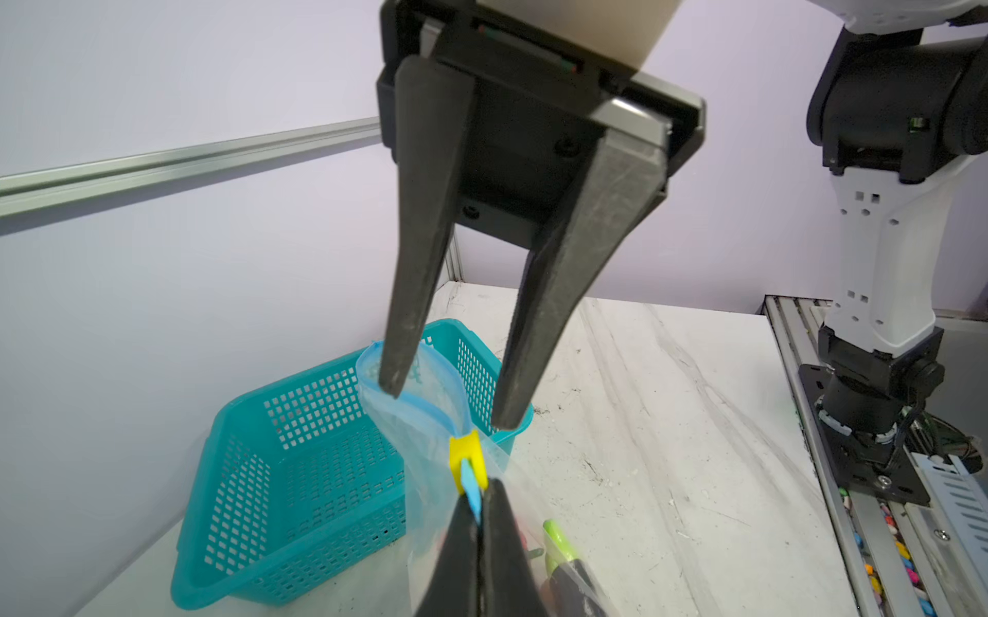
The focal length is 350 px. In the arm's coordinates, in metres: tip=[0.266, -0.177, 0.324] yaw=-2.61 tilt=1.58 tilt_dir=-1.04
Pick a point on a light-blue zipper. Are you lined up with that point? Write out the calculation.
Light-blue zipper: at (473, 488)
Where the gripper would land if lowered straight down: (482, 504)
Gap right in the image ≈ -0.001 m
Gap up in the image ≈ -0.003 m
Image right, in the arm's axes = (cos(yaw), sin(yaw)) = (cos(-2.61), sin(-2.61)) = (-0.862, -0.507)
Image up, in the arm's axes = (-sin(yaw), cos(yaw)) = (0.507, -0.862)
Move = gap right · image right + gap up · image up = -0.001 · (-0.862, -0.507) + (-0.003) · (0.507, -0.862) = (-0.001, 0.003) m
Goal = tip + move = (0.266, -0.177) + (-0.001, 0.003) = (0.265, -0.174) m
Distance to move = √((-0.001)² + 0.003²) = 0.003 m
Lined up (within 0.02 m)? 0.003 < 0.02, so yes
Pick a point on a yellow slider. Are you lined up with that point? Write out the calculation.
Yellow slider: at (470, 453)
Where the gripper would land if lowered straight down: (482, 504)
Gap right in the image ≈ -0.002 m
Gap up in the image ≈ 0.007 m
Image right, in the arm's axes = (cos(yaw), sin(yaw)) = (cos(-2.61), sin(-2.61)) = (-0.862, -0.507)
Image up, in the arm's axes = (-sin(yaw), cos(yaw)) = (0.507, -0.862)
Move = gap right · image right + gap up · image up = -0.002 · (-0.862, -0.507) + 0.007 · (0.507, -0.862) = (0.005, -0.005) m
Goal = tip + move = (0.266, -0.177) + (0.005, -0.005) = (0.271, -0.182) m
Distance to move = √(0.005² + (-0.005)²) = 0.007 m
Lined up (within 0.02 m)? 0.007 < 0.02, so yes
